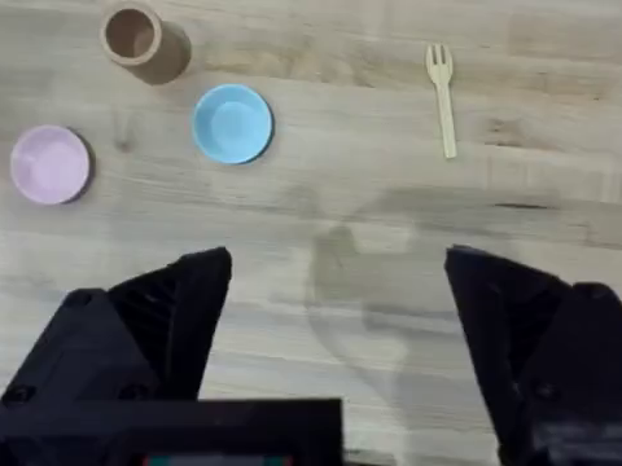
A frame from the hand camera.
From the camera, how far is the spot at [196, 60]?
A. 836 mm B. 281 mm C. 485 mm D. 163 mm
C.
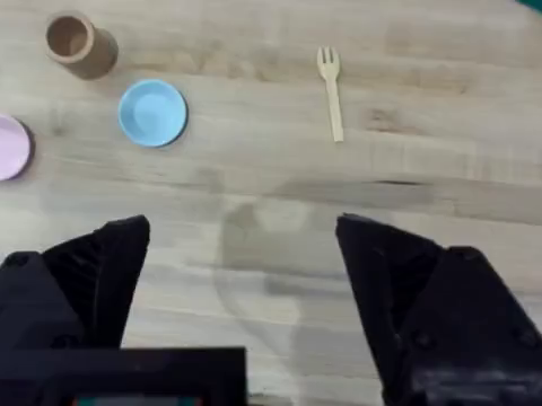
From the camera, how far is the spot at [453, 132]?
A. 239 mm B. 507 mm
B.
